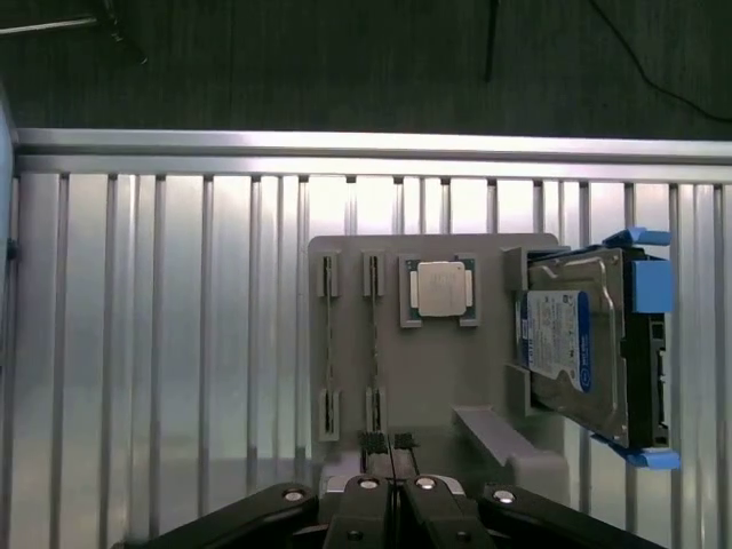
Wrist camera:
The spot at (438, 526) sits 8.6 centimeters from the camera.
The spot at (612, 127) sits 126.0 centimeters from the camera.
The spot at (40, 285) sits 36.9 centimeters from the camera.
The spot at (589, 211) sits 38.5 centimeters from the camera.
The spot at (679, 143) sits 38.7 centimeters from the camera.
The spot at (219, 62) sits 122.3 centimeters from the camera.
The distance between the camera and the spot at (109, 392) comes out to 36.9 centimeters.
